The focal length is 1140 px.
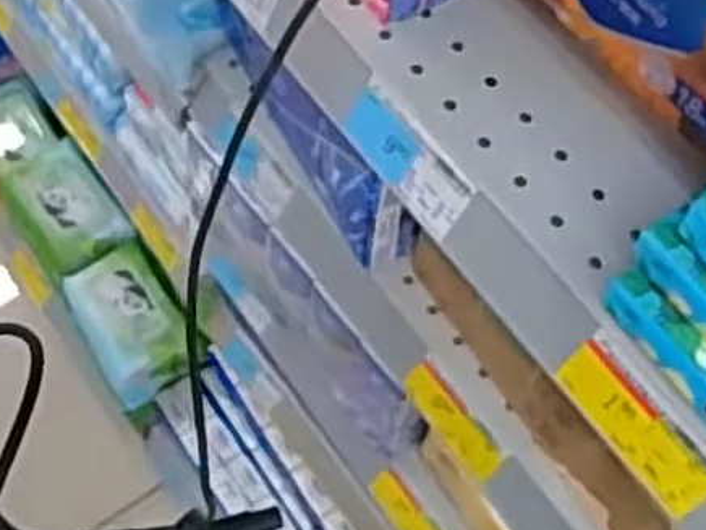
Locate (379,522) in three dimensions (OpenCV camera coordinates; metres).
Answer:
(0.025, 0.240, 1.082)

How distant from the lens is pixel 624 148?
21.28 inches

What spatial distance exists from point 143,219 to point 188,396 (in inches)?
8.29

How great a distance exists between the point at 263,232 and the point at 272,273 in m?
0.037

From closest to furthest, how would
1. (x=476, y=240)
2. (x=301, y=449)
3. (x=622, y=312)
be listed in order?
(x=622, y=312) < (x=476, y=240) < (x=301, y=449)

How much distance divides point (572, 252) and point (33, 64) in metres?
0.862

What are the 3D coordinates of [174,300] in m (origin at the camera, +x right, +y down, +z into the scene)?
(-0.192, 0.038, 1.216)

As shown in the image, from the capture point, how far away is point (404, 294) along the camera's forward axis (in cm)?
72.5

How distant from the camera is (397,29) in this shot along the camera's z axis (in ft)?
1.817

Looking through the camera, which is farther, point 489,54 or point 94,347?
point 94,347

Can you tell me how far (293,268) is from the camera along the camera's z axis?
0.800 metres

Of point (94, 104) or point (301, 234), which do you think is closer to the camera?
point (301, 234)

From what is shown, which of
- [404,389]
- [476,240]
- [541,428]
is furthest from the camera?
[404,389]

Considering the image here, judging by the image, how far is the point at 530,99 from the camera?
0.547m

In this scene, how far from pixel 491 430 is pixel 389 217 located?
145 mm

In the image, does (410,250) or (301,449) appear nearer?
(410,250)

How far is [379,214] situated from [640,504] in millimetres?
211

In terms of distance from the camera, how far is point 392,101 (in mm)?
549

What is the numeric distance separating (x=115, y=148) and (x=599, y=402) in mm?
746

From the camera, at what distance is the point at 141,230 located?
3.874ft

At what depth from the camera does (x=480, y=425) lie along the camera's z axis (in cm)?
70.4

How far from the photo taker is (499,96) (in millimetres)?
547

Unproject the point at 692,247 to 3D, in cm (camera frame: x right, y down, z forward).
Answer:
(12.8, -0.7, 43.7)
